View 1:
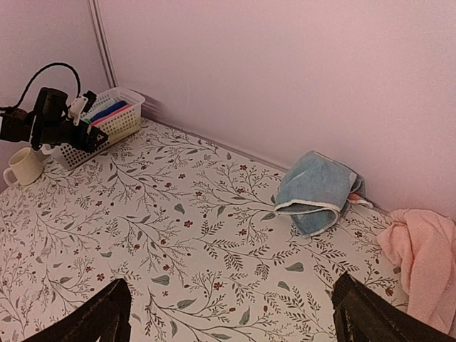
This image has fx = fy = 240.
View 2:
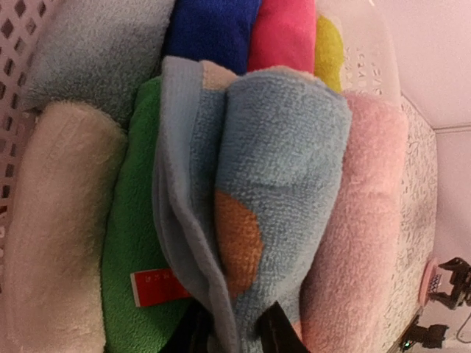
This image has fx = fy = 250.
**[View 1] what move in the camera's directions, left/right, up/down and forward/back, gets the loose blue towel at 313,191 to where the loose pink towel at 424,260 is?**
16.7 centimeters right; 10.9 centimeters down; 12.8 centimeters back

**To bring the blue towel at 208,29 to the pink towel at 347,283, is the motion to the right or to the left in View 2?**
right

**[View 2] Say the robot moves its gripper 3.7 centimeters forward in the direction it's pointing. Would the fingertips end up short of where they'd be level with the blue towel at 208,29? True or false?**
true

